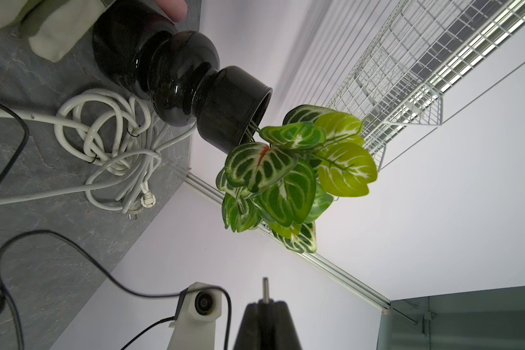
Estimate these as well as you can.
The camera is separated from the plant pot at pixel <182, 80> by 22.5 centimeters.
The sideways and vertical offset from the gripper's axis to the plant pot at pixel <182, 80> is 8.0 centimeters left and 8.2 centimeters up.
